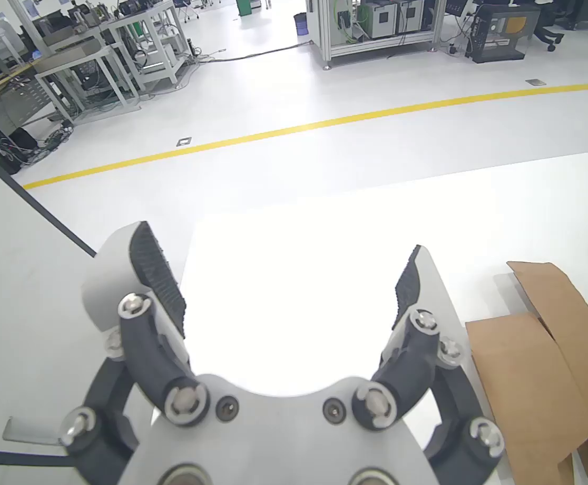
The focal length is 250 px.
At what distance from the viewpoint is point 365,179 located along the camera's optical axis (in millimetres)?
1481

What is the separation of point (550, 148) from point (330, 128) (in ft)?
4.42

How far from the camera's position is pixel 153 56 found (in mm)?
2873

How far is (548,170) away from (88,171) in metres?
2.85

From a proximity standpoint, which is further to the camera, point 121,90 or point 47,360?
point 121,90

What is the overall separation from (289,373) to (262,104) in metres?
2.50

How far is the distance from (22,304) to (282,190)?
1299mm

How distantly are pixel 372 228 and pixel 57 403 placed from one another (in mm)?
600

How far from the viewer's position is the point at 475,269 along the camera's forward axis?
33.6 cm

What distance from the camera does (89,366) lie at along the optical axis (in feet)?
1.50

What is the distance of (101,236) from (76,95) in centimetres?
312.0

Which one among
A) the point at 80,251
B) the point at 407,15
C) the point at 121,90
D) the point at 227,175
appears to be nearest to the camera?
the point at 80,251

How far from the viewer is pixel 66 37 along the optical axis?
2512 mm

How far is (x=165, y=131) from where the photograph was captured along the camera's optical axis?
228.0cm

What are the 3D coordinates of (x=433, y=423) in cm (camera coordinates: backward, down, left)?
(-24.2, 17.4, -13.4)

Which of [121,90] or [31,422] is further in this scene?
[121,90]

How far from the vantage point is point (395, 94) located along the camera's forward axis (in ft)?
6.68

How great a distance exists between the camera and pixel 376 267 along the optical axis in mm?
357

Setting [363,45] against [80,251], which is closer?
[80,251]

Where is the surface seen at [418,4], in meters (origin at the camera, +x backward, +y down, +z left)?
(-2.201, -2.245, -1.185)

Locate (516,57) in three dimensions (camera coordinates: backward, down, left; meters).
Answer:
(-2.171, -1.712, -2.073)

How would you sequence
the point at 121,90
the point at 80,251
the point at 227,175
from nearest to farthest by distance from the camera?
1. the point at 80,251
2. the point at 227,175
3. the point at 121,90

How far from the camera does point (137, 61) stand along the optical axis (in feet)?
9.53
